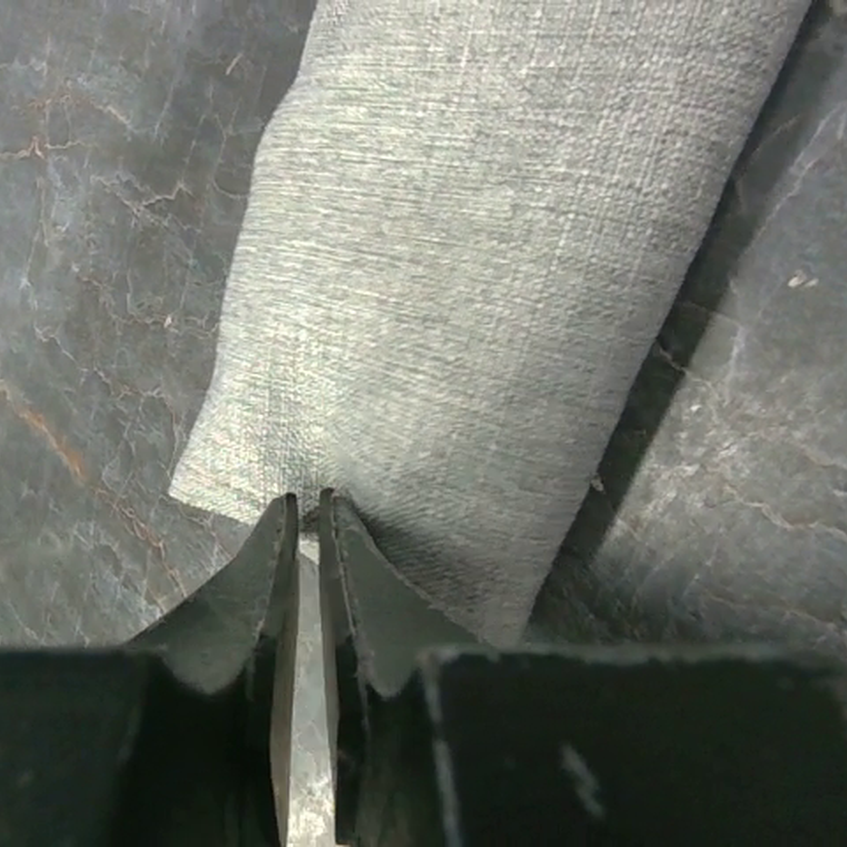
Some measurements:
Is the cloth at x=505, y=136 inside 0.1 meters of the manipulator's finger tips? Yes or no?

Yes

